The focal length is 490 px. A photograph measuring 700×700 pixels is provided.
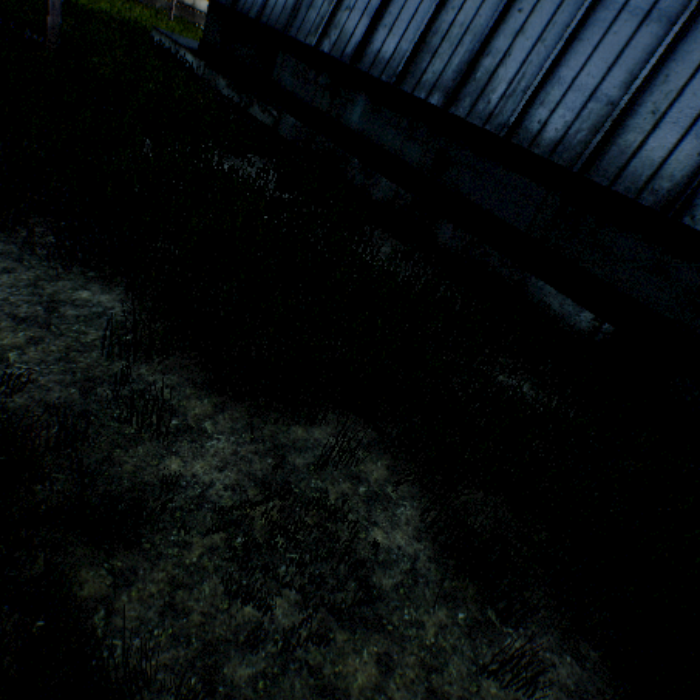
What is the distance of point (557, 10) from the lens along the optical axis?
7.67 meters

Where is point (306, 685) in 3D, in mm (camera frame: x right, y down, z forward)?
(-210, 1606, 2470)

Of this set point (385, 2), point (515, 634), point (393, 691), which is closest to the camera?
point (393, 691)

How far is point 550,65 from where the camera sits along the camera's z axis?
24.9ft

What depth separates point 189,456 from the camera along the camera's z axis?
330 centimetres

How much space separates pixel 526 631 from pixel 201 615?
199 cm

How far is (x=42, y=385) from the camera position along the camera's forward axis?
3333mm

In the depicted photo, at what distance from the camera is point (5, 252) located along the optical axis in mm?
4356

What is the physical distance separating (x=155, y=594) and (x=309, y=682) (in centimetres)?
87

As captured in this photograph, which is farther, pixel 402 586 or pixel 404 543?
pixel 404 543

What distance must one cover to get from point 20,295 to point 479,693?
13.9ft

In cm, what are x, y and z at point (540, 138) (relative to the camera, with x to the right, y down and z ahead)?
(303, -340, 771)

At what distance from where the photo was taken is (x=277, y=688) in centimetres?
241

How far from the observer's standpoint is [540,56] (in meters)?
7.80

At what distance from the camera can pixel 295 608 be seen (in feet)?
9.03

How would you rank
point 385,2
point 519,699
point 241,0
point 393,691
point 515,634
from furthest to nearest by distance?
1. point 241,0
2. point 385,2
3. point 515,634
4. point 519,699
5. point 393,691

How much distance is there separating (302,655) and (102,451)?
65.3 inches

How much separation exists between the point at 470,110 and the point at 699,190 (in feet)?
12.9

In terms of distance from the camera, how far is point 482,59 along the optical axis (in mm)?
8447

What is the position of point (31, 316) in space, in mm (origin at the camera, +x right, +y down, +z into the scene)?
(-2468, -276, 3831)

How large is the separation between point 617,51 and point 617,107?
0.94m

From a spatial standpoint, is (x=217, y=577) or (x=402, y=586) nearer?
(x=217, y=577)

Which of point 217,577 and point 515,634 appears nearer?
point 217,577
